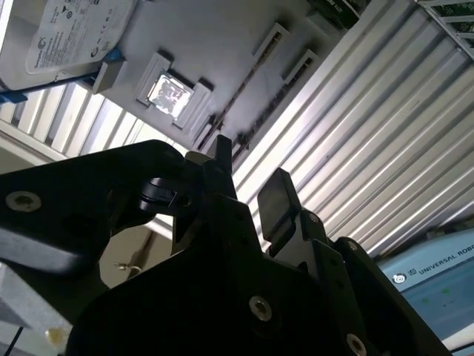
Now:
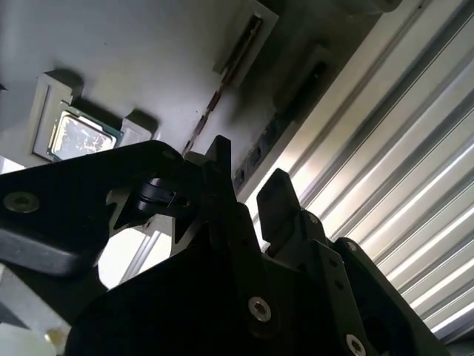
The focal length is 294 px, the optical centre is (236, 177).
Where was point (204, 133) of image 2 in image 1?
[240, 95]
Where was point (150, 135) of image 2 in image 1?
[210, 93]
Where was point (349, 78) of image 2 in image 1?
[326, 69]
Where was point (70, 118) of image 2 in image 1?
[166, 79]
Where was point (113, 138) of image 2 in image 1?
[189, 93]
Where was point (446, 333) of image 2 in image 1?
[383, 248]
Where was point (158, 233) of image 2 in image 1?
hidden
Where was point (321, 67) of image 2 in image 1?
[309, 60]
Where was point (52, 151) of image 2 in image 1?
[150, 99]
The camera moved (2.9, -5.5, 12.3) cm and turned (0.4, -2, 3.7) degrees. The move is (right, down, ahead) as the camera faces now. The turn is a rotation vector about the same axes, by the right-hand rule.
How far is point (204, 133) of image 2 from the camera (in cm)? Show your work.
Match in image 1: (240, 95)
Lens distortion: small
With the camera's turn undone = (240, 95) rotated by (-0.4, 2, -3.7) degrees = (245, 97)
Shift in x = 245 - 204 = 41 px
Pixels from centre = 245 - 236 = 9 px
Depth = (focal length * move right - pixels from centre * move ahead) / shift = (294 * 2.9 - 9 * 12.3) / 41 = (852.6 - 110.7) / 41 = 741.9 / 41 = 18.1 cm
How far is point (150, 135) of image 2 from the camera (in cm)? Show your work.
Match in image 1: (210, 93)
Lens distortion: small
With the camera's turn undone = (210, 93) rotated by (-0.4, 2, -3.7) degrees = (215, 97)
Shift in x = 215 - 150 = 65 px
Pixels from centre = 215 - 236 = -21 px
Depth = (focal length * move right - pixels from centre * move ahead) / shift = (294 * 2.9 - (-21) * 12.3) / 65 = (852.6 - (-258.3)) / 65 = 1110.9 / 65 = 17.1 cm
